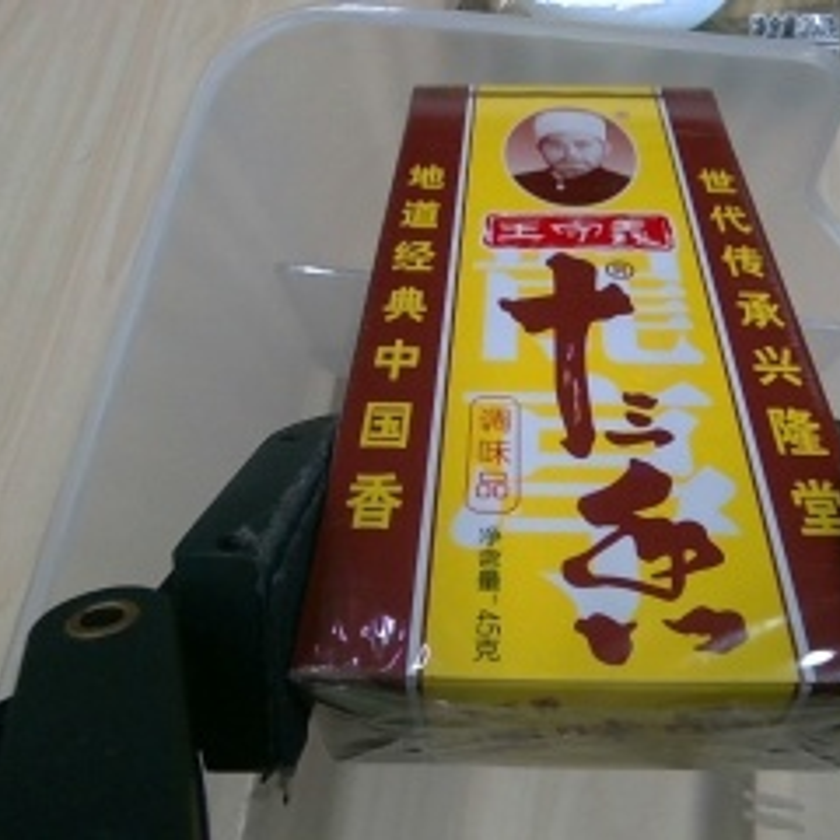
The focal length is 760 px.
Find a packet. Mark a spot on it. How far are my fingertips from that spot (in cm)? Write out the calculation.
Where the fingertips would meet: at (579, 463), depth ≈ 11.2 cm
Packet: at (600, 596), depth ≈ 7.4 cm
Ahead = object depth - fingertip depth = 7.4 - 11.2 = -3.8 cm
Right of the fingertips ≈ -0.2 cm
Down from the fingertips ≈ 1.1 cm
Total distance = √(ahead² + right² + down²) = √((-3.8)² + (-0.2)² + 1.1²) = 4.0 cm
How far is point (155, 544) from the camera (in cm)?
14.2
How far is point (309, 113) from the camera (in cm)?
16.5
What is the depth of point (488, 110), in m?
0.139
